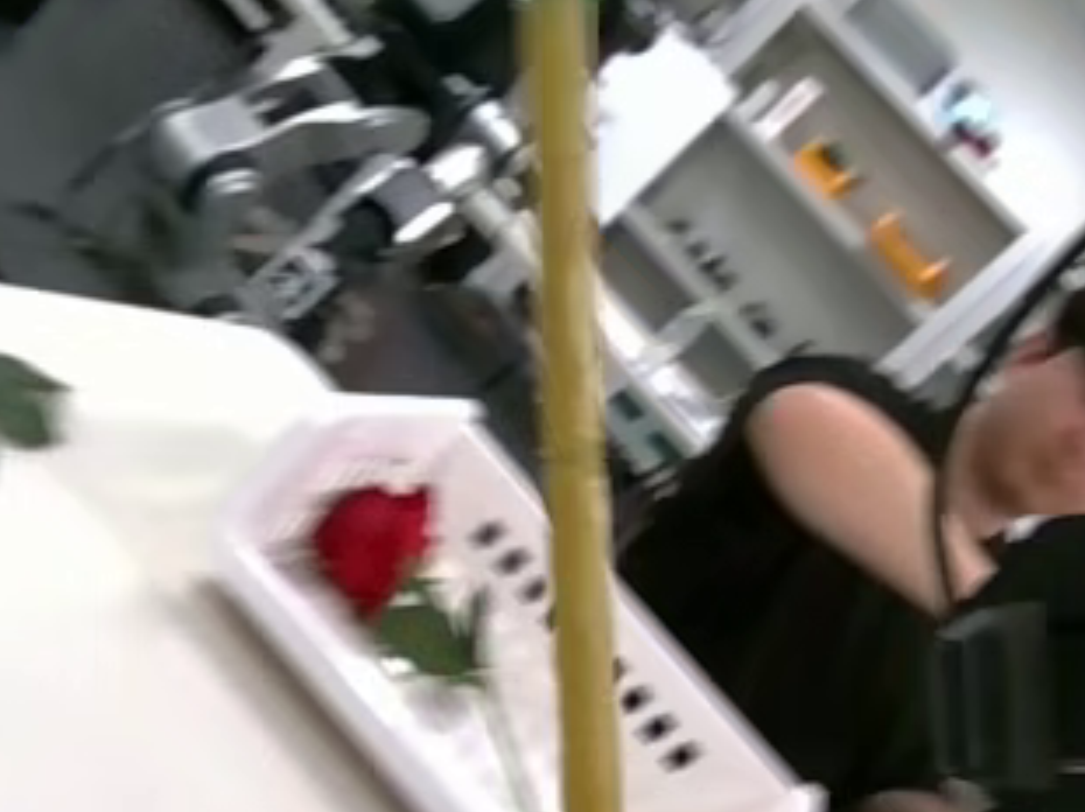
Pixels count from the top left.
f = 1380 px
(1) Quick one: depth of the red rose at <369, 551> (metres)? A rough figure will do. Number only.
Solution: 0.80
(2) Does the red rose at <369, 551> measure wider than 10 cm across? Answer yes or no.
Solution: no
